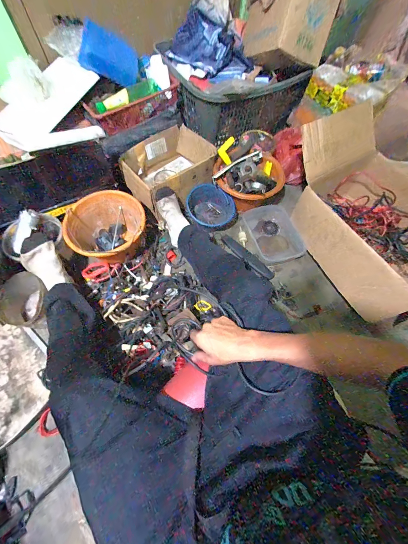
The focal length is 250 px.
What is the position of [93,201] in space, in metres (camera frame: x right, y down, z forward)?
(-0.382, -0.245, 0.849)

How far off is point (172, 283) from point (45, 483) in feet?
2.107

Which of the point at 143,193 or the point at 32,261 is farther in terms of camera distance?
the point at 143,193

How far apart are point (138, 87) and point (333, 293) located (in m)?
0.986

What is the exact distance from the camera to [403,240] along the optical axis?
2.723 ft

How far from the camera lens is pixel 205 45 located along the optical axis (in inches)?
37.14

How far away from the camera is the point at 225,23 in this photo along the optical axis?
93.4cm

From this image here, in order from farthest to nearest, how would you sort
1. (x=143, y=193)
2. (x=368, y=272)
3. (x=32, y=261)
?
(x=143, y=193) → (x=368, y=272) → (x=32, y=261)

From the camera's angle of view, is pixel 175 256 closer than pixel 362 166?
Yes

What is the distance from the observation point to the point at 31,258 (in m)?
0.688

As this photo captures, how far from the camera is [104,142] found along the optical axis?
82.9 centimetres

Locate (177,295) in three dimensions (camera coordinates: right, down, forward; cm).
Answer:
(-8.9, 7.7, 81.3)

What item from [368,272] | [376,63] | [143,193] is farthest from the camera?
[376,63]

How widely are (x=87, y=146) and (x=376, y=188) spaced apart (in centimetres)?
104.9

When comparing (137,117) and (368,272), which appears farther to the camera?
(137,117)

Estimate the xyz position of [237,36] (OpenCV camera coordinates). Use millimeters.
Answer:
(129, -910, 949)

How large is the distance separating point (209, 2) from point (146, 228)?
86.7 centimetres

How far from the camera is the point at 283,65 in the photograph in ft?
2.953

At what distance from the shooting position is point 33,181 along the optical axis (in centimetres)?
74.6

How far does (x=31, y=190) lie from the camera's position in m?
0.749

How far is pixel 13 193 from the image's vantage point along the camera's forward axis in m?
0.717

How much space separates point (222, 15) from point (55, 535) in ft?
5.633

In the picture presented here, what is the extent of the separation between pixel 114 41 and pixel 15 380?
3.534 ft
